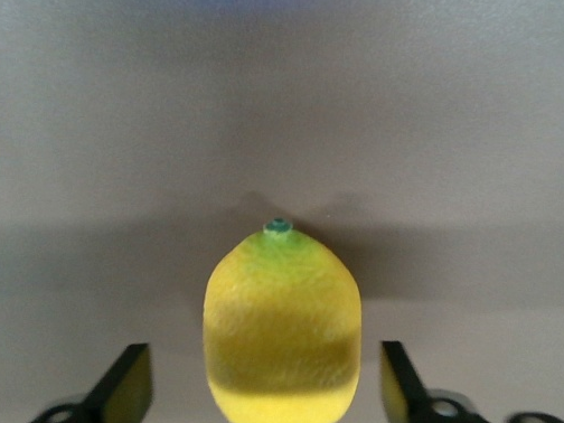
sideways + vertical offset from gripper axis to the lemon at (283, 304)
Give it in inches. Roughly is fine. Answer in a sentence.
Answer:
To face the lemon at (283, 304) head-on, the hand should translate 0 inches right and 1 inch up.
